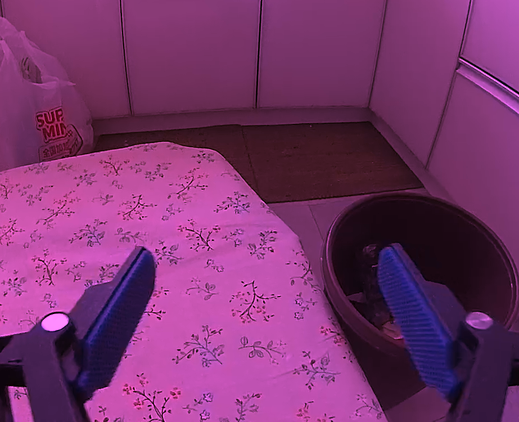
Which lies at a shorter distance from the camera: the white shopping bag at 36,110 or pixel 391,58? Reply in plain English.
The white shopping bag at 36,110 is in front.
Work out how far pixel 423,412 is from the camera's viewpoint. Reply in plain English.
Looks like 48.7 centimetres.
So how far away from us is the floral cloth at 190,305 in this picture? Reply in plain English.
Roughly 36.2 centimetres.
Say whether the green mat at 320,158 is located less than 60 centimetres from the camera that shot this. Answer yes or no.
no
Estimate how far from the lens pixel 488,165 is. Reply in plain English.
About 63.8 centimetres from the camera.
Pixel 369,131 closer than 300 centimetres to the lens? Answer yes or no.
yes
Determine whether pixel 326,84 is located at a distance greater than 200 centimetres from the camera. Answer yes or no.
no
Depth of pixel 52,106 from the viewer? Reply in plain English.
Maybe 77.7 centimetres.
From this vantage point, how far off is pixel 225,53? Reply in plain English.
It's 95.5 centimetres away.
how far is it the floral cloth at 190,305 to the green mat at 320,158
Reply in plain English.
They're about 78.3 centimetres apart.
